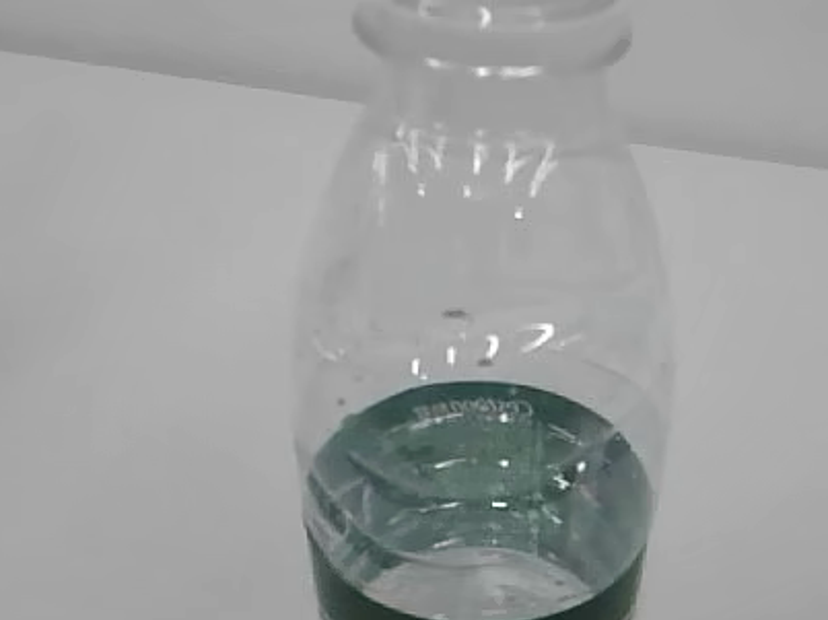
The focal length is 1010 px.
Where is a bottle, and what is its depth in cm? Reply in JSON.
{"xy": [487, 334], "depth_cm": 33.8}
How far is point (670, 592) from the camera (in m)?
0.257
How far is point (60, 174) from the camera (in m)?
0.409
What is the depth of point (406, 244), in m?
0.380
